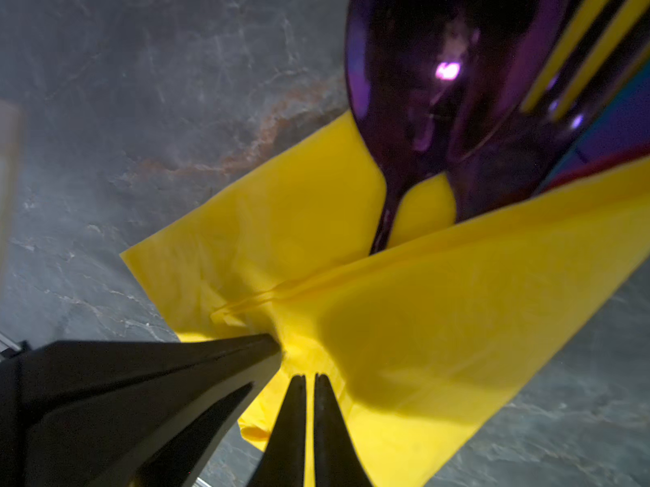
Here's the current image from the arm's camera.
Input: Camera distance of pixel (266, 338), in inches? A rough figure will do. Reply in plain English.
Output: The z-distance from the camera to pixel (266, 338) is 5 inches.
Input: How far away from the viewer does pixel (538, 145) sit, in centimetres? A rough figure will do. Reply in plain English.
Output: The camera is separated from pixel (538, 145) by 7 centimetres.
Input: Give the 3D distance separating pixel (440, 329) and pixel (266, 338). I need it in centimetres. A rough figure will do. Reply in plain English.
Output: A straight line from pixel (440, 329) to pixel (266, 338) would be 7 centimetres long.
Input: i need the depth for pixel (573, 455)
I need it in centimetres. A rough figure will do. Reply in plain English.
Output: In this image, the depth of pixel (573, 455) is roughly 10 centimetres.
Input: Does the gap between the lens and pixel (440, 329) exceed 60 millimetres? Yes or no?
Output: Yes
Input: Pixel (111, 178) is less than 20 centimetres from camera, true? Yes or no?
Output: Yes
